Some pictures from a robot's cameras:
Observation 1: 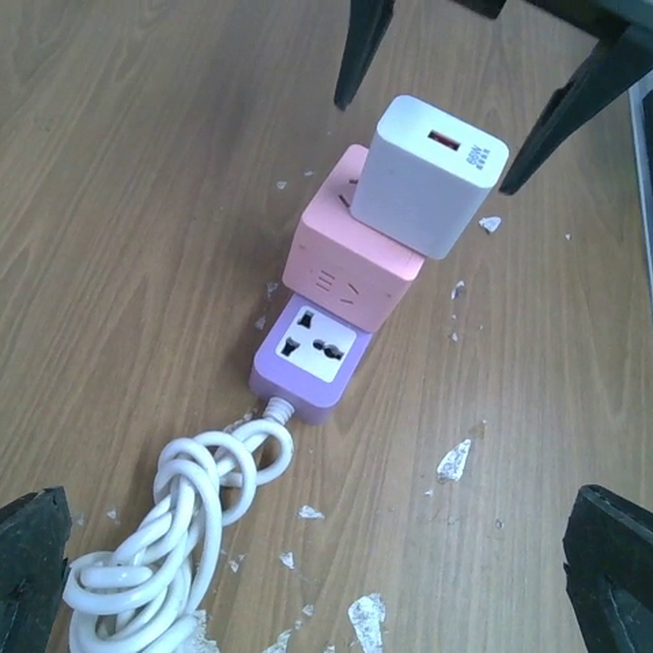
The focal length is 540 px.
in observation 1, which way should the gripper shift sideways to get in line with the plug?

right

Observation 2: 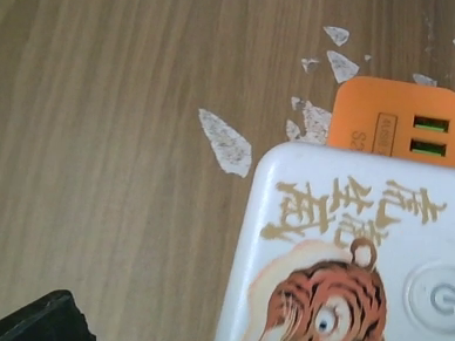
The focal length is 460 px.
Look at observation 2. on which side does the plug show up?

right

